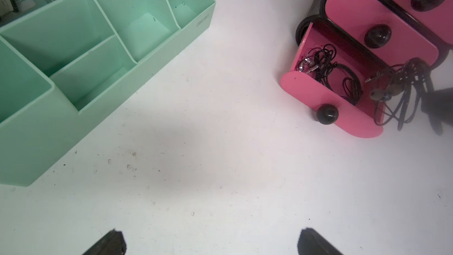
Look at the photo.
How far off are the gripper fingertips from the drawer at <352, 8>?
34.8 centimetres

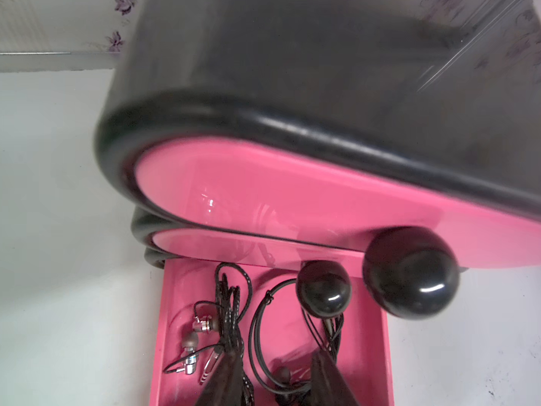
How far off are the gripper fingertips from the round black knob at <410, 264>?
5.7 centimetres

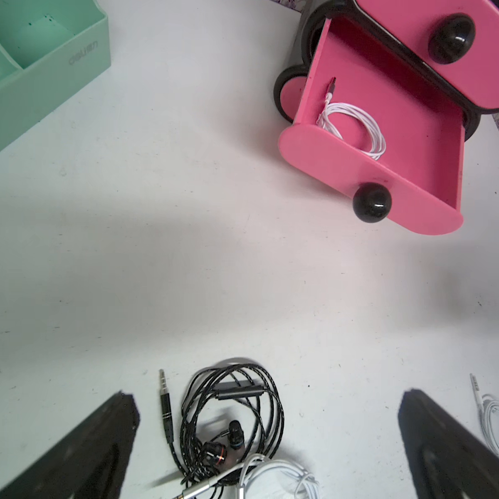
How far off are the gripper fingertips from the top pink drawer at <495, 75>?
29.1 centimetres

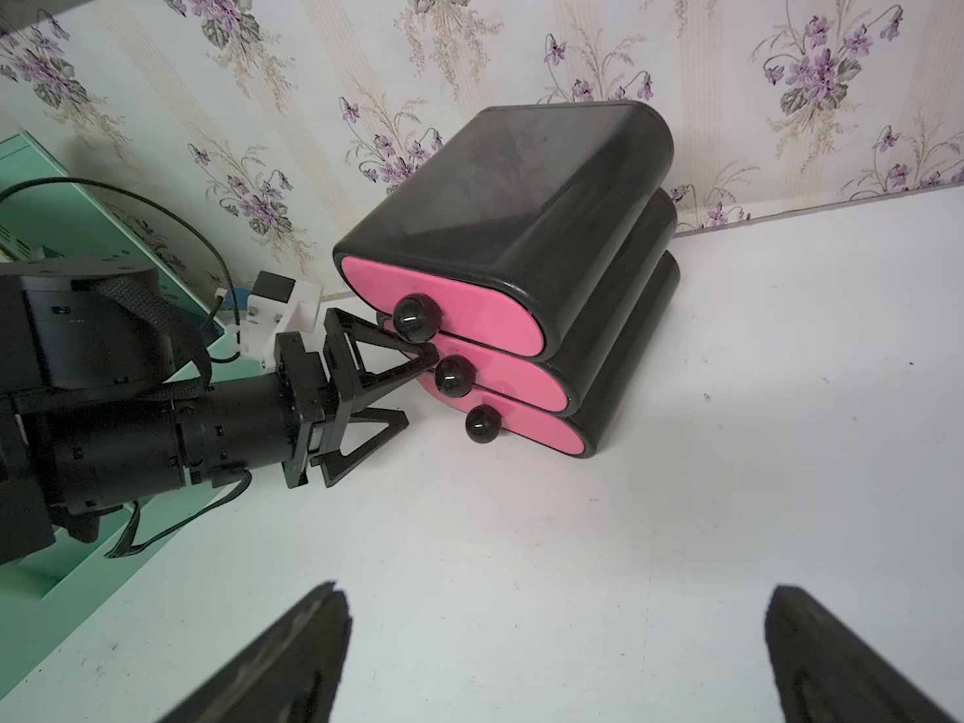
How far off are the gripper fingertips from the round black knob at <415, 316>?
21.6 centimetres

